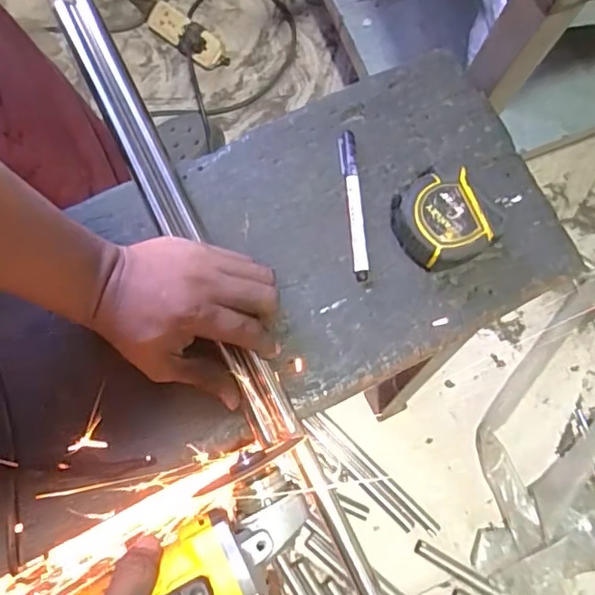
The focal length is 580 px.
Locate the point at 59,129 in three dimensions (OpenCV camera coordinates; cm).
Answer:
(-25.3, -17.8, 60.2)

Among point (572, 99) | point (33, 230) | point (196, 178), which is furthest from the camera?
point (572, 99)

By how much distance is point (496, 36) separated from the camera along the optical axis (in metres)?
0.484

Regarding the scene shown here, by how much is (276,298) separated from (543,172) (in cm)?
67.2

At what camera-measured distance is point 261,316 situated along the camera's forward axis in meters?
0.424

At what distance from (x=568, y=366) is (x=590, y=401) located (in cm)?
6.1

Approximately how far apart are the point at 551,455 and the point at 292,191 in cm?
61.5

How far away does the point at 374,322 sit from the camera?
0.479 meters

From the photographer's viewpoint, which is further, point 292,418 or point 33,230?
point 292,418

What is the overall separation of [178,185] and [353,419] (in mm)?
519

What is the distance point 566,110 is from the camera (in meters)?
0.786

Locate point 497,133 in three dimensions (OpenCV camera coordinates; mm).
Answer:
(178, -146, 512)

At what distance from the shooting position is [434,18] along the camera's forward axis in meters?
0.848

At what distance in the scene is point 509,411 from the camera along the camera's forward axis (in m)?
0.862

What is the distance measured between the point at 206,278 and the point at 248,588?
20.8 cm

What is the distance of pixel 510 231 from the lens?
1.647 ft

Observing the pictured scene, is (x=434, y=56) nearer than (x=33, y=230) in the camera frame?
No

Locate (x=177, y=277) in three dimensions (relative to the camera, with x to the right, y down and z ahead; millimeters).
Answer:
(-87, -14, 414)

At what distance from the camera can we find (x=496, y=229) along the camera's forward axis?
0.458 meters

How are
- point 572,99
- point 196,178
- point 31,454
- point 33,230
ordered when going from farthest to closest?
point 572,99, point 196,178, point 31,454, point 33,230

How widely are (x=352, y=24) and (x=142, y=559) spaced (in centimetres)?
74.6

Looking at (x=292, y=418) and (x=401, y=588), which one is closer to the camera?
(x=292, y=418)

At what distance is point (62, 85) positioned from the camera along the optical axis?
1.946 feet
